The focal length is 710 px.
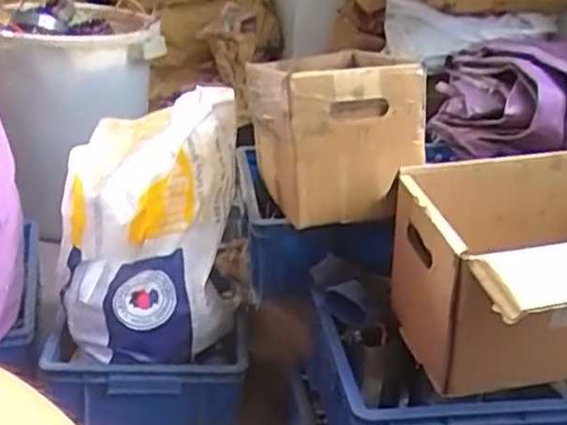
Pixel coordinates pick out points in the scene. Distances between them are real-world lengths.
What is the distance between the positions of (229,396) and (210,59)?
1.117m

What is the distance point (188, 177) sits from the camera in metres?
1.007

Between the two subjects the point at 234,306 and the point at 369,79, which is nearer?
the point at 369,79

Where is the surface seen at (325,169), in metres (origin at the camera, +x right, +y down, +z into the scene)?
(0.056, -0.057, 0.930)

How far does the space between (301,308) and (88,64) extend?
29.22 inches

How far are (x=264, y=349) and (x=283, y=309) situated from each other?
7.4 centimetres

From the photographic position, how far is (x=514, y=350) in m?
0.786

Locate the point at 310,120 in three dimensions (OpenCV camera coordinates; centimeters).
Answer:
(3.5, -11.9, 92.1)

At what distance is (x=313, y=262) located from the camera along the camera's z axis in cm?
98.6

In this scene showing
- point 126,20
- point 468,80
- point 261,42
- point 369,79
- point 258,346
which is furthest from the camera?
point 261,42

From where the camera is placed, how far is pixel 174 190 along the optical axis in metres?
1.017

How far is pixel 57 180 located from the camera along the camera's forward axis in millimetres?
1431

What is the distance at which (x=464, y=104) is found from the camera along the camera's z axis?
1202 mm

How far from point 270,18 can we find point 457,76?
930mm

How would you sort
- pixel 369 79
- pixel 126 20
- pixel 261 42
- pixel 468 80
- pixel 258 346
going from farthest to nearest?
pixel 261 42 → pixel 126 20 → pixel 468 80 → pixel 258 346 → pixel 369 79

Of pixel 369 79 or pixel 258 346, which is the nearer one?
pixel 369 79

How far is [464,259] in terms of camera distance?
2.344ft

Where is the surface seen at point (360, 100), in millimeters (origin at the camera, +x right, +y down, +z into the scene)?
(97, -142, 893)

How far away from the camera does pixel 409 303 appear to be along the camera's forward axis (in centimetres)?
86.0

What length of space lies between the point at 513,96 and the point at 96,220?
69.7 cm

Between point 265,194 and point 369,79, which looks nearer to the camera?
point 369,79

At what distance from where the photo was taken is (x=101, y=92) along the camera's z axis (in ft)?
4.840

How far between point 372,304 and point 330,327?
3.37 inches
